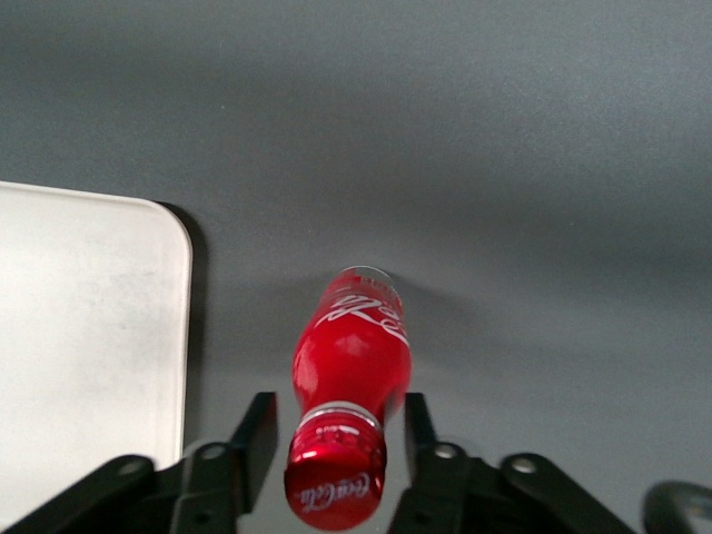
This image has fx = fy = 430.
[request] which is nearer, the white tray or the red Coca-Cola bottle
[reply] the red Coca-Cola bottle
